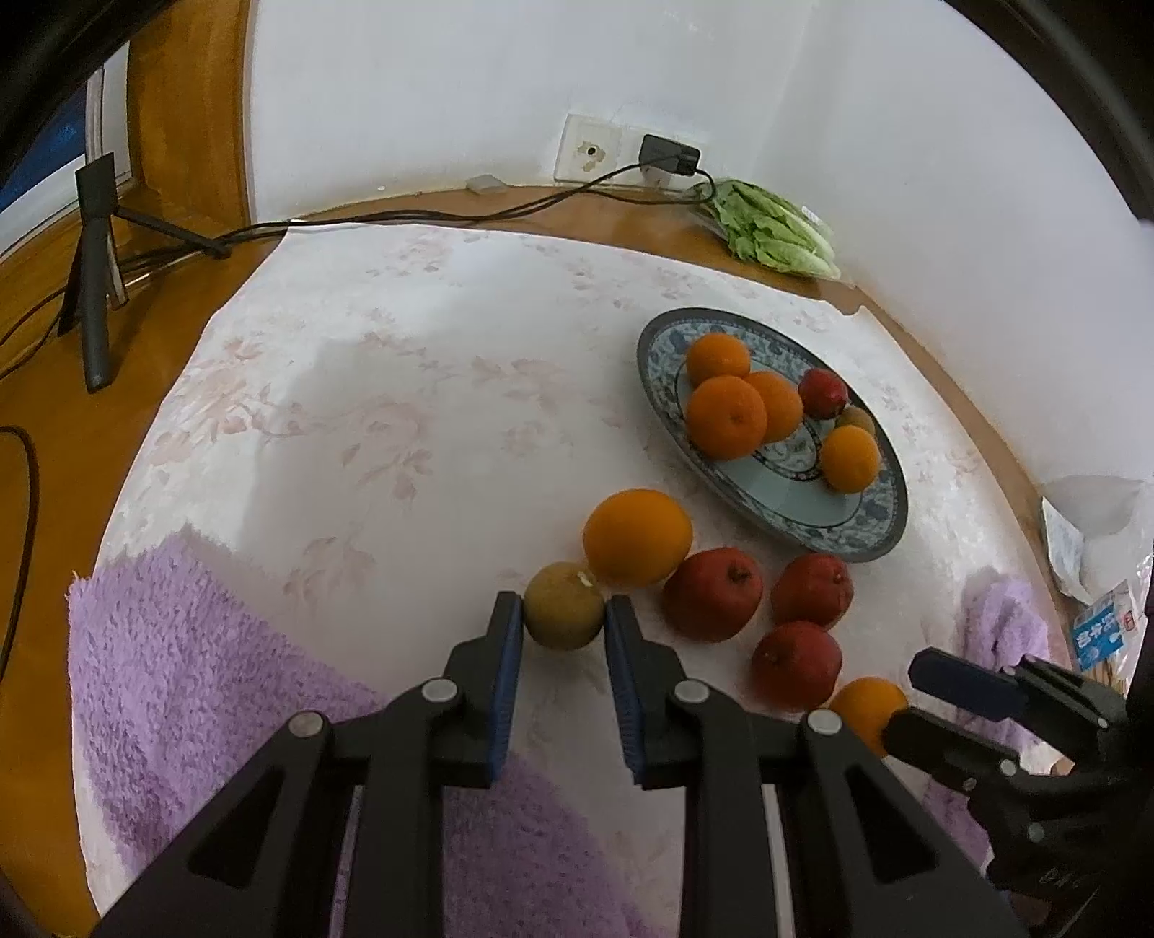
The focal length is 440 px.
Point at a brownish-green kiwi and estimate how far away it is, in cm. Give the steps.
Position in the image: (563, 607)
Edges: (561, 562), (566, 650)
Size in pixels = √((566 − 561)² + (650 − 562)²) = 88 px
Actual size ≈ 2.4 cm
Depth = focal length × actual size ÷ size in pixels = 440 × 2.4 ÷ 88 = 12.0 cm
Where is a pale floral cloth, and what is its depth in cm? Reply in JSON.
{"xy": [404, 405], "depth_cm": 17.4}
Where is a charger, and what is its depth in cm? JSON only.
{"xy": [669, 156], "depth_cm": 39.1}
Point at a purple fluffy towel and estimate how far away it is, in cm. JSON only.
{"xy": [217, 686], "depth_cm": 8.0}
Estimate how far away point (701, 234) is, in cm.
42.5
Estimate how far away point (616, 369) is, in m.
0.22
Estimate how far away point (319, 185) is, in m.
0.28
